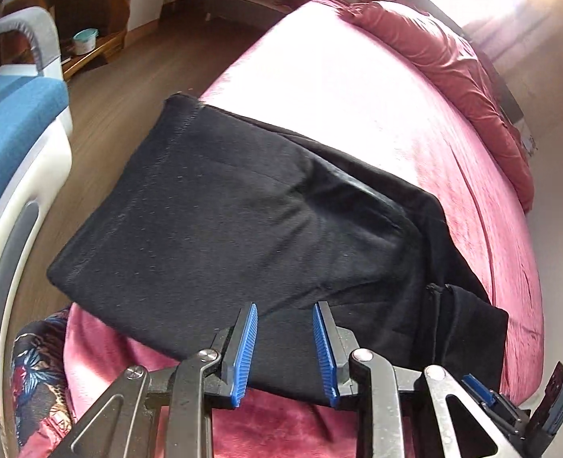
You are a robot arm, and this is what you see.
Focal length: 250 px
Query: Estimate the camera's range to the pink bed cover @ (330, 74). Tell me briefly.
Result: The pink bed cover @ (330, 74) sits about 0.352 m away.
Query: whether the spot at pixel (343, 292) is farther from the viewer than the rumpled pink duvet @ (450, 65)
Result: Nope.
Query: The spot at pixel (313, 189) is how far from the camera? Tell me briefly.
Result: About 0.217 m from the camera.
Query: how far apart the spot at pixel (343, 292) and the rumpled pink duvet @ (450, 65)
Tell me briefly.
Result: Looks like 1.127 m.
